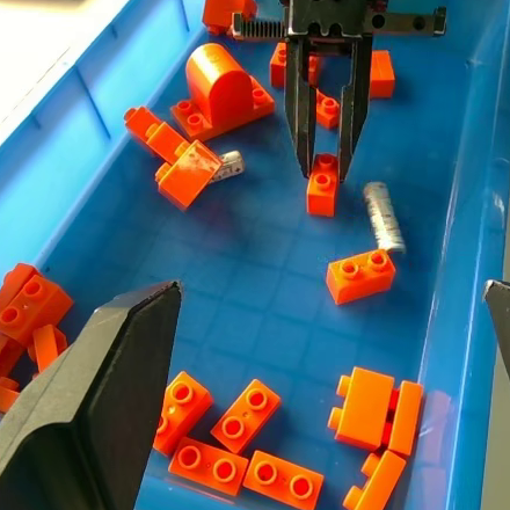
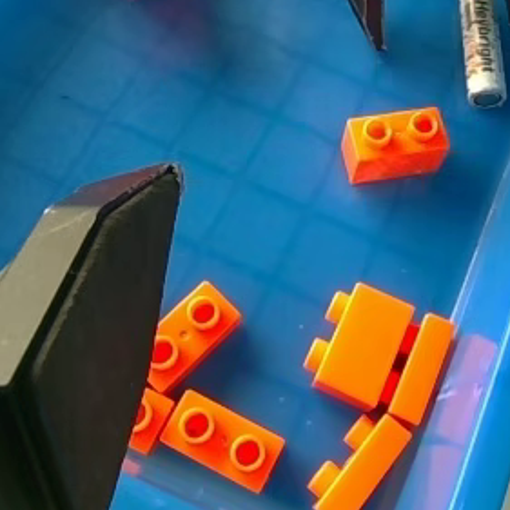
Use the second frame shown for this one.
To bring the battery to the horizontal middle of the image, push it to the left.
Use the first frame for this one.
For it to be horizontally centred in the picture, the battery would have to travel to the left.
